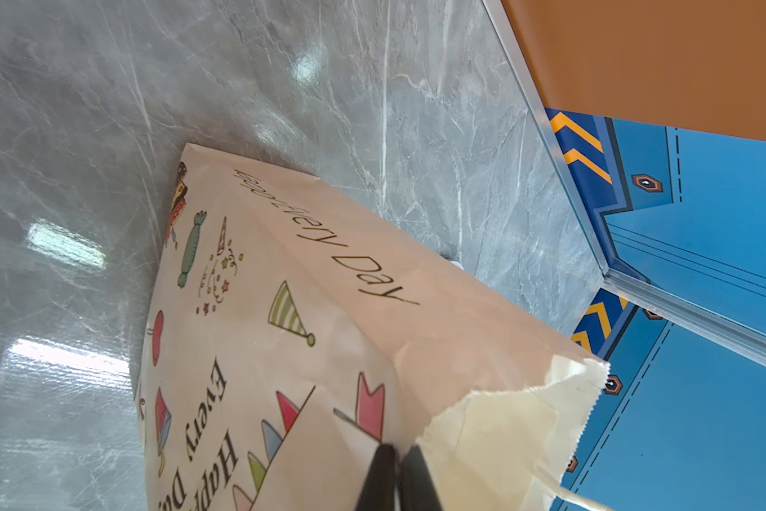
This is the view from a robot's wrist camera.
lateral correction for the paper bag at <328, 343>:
Left.
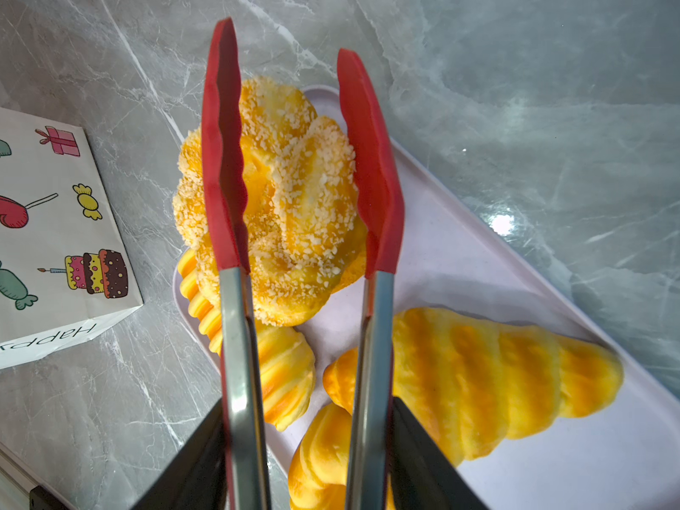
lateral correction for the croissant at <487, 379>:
Right.
